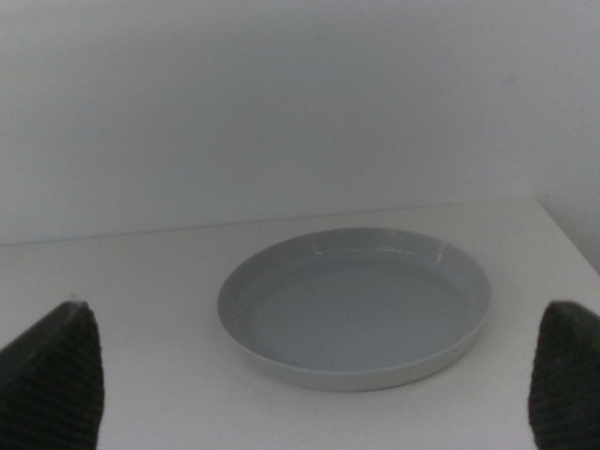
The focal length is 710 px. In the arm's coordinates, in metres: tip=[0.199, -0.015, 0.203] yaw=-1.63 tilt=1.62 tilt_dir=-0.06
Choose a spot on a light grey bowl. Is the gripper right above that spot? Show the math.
Light grey bowl: at (354, 307)
Spot straight below the gripper: below the image
Gap right in the image ≈ 0.026 m
Gap up in the image ≈ 0.349 m
Image right, in the arm's axes = (cos(yaw), sin(yaw)) = (cos(-1.63), sin(-1.63)) = (-0.059, -0.998)
Image up, in the arm's axes = (-sin(yaw), cos(yaw)) = (0.998, -0.059)
Move = gap right · image right + gap up · image up = 0.026 · (-0.059, -0.998) + 0.349 · (0.998, -0.059) = (0.347, -0.047) m
Target = tip + move = (0.199, -0.015) + (0.347, -0.047) = (0.546, -0.062) m
Distance to move = √(0.347² + (-0.047)²) = 0.350 m
Lined up (within 0.02 m)? 0.350 ≥ 0.02, so no
